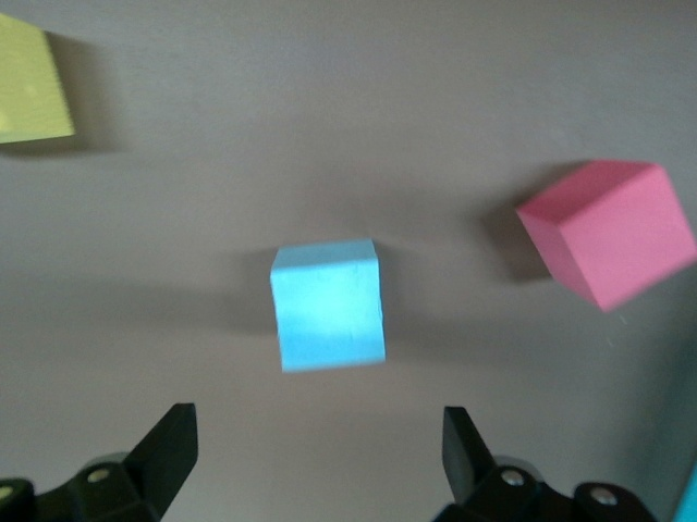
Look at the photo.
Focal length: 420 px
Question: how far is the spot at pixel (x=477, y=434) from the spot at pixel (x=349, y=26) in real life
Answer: 231mm.

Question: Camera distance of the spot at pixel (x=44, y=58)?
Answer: 242mm.

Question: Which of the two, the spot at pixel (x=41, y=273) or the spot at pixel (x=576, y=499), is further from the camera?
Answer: The spot at pixel (x=41, y=273).

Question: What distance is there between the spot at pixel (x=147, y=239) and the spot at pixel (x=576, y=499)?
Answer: 273mm.

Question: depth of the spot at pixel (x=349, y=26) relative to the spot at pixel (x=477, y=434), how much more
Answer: 120mm.

